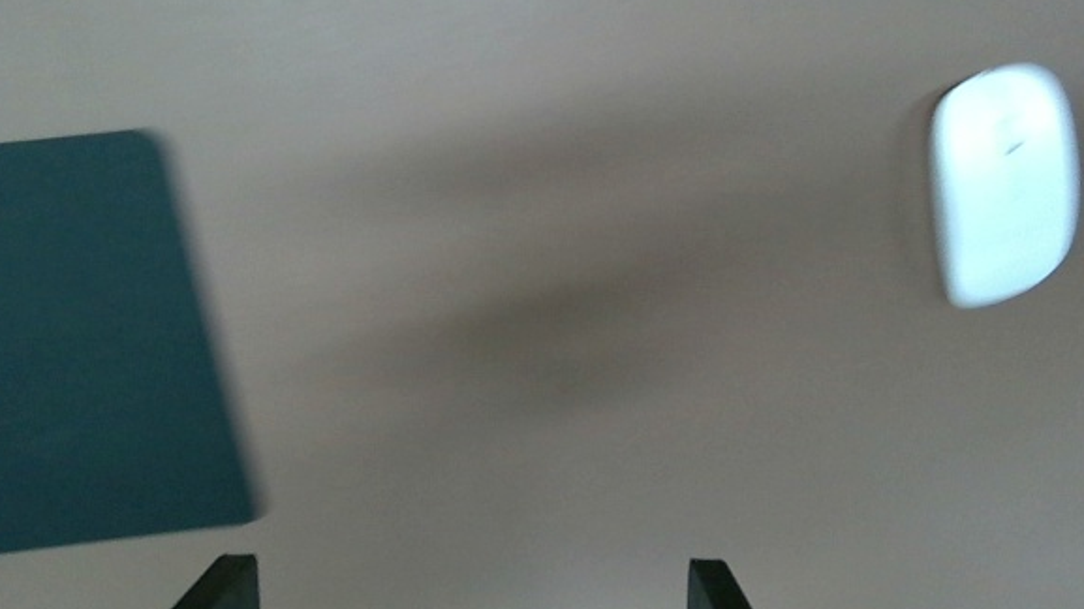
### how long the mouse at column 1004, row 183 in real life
0.112 meters.

